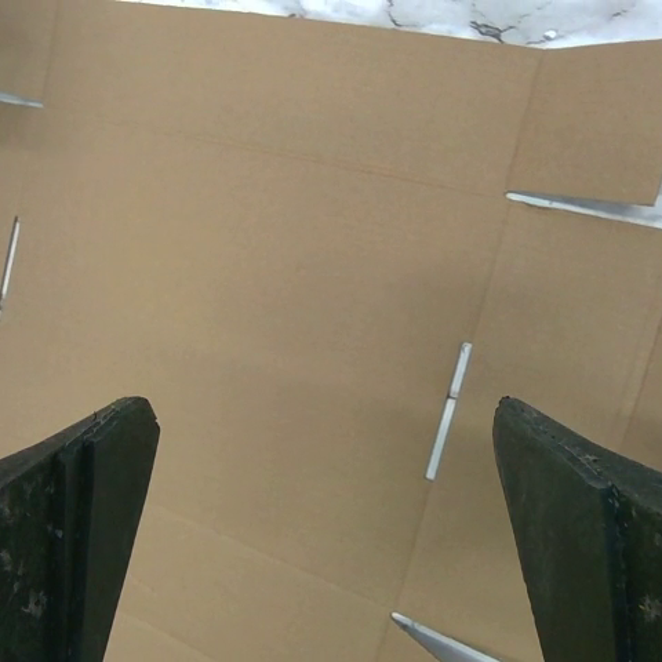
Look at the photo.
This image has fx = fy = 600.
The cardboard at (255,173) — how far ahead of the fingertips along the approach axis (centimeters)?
15.8 centimeters
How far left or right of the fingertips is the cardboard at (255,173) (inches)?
1.4 inches to the left
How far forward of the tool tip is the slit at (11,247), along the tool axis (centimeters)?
17.1 centimeters
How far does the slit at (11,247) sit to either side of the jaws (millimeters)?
180 millimeters to the left
